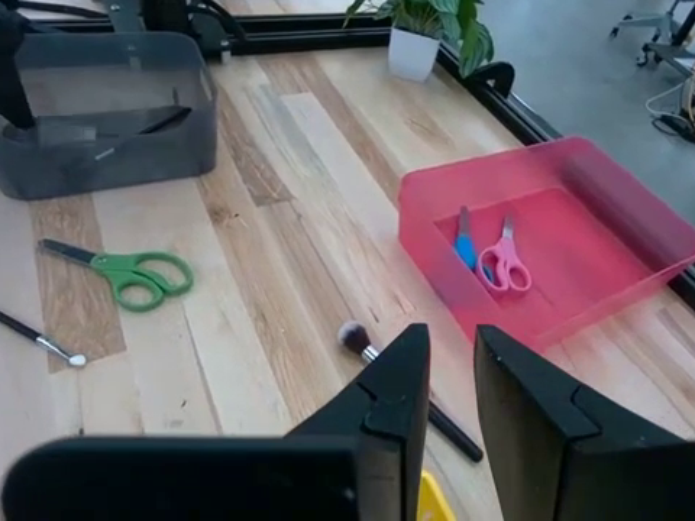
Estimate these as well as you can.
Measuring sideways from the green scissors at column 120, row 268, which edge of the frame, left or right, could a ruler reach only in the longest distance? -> Right.
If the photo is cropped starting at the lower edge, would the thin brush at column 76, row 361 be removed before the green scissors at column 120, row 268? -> Yes.
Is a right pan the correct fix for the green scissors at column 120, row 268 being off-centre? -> No.
